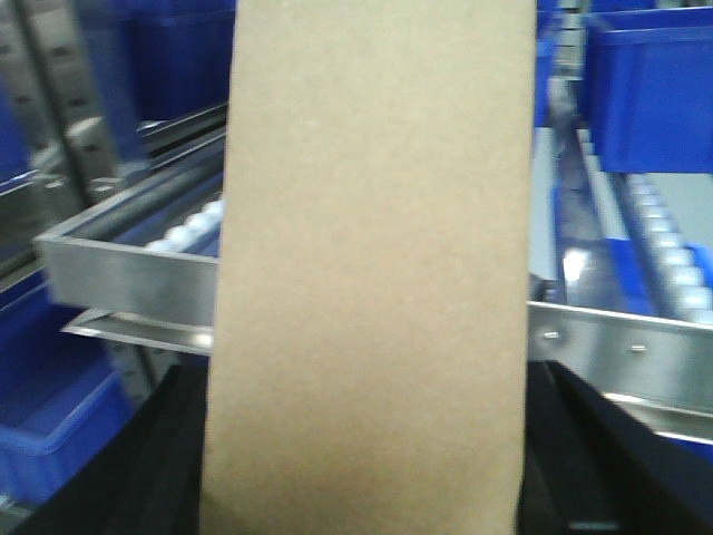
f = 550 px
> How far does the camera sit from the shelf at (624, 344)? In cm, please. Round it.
39 centimetres.
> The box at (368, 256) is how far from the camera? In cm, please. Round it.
9 centimetres.
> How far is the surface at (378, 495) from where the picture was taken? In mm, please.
86 millimetres.
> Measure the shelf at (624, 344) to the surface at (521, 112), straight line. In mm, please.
357 millimetres.
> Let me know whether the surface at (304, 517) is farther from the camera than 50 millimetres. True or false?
True.
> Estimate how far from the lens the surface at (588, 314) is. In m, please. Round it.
0.39 metres.
